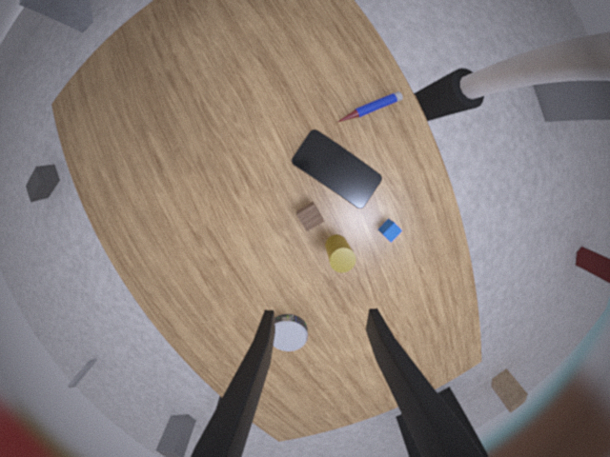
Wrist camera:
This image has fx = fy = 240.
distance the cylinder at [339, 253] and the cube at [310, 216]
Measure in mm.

Roughly 80 millimeters.

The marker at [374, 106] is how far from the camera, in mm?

Its depth is about 376 millimeters.

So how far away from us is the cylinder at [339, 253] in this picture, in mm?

380 millimeters or so.

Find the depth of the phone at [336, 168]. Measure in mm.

The phone at [336, 168] sits about 414 millimeters away.

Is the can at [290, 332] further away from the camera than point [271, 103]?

yep

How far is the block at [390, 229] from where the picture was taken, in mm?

Close to 416 millimeters.

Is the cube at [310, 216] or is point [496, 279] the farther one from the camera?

Point [496, 279] is farther.

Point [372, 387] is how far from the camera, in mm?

569 millimeters or so.

